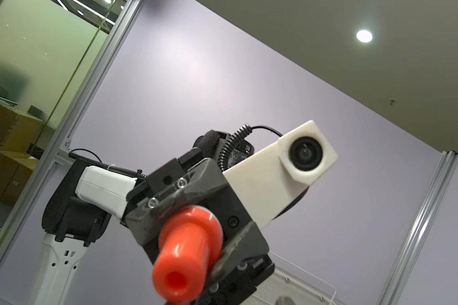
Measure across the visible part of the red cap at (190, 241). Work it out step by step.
True span ~ 3.4 cm
Opposite edges: (163, 297), (207, 209)
Span in pixels = sqrt((207 - 163)**2 + (297 - 209)**2) = 98 px
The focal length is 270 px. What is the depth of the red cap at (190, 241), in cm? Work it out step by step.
Distance from the camera = focal length * true span / span in pixels = 270 * 3.4 / 98 = 9.4 cm
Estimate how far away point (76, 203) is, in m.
0.449
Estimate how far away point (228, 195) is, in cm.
16.9
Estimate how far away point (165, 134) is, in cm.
74.0
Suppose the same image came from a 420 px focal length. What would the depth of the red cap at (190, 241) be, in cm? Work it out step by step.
Distance from the camera = focal length * true span / span in pixels = 420 * 3.4 / 98 = 14.6 cm
